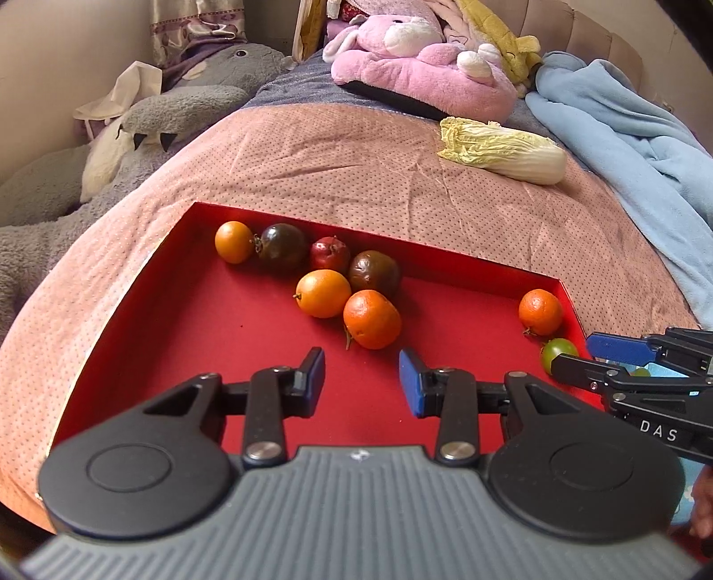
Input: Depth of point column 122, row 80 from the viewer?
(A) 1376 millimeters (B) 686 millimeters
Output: (B) 686 millimeters
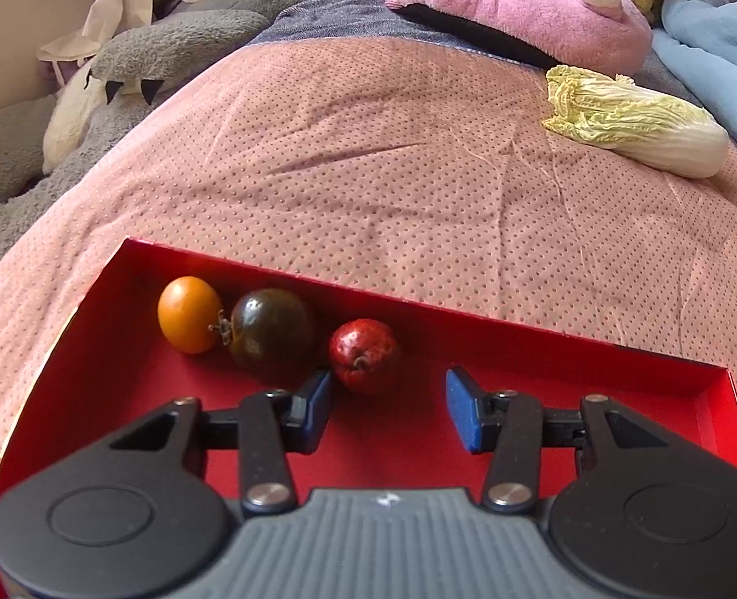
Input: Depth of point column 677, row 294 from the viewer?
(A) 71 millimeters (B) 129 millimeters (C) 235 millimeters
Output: (C) 235 millimeters
